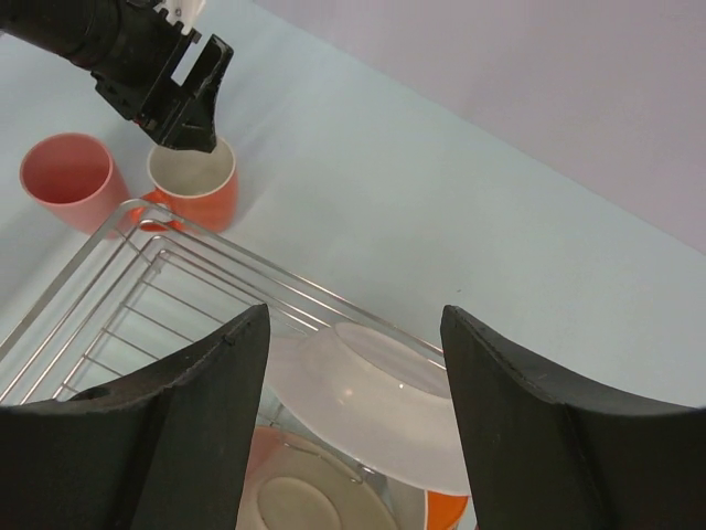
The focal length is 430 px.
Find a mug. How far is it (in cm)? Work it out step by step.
Pixel: (196, 182)
Endpoints: (154, 185), (237, 185)
Span in the image = 237 − 154 = 83 px
Actual span ≈ 8.5 cm
Depth = focal length × actual span ÷ span in the image = 430 × 8.5 ÷ 83 = 44.0 cm
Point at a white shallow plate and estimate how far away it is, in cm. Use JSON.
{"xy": [375, 403], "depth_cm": 28.1}
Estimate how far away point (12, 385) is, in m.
0.391
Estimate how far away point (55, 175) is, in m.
0.430
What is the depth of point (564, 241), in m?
0.571
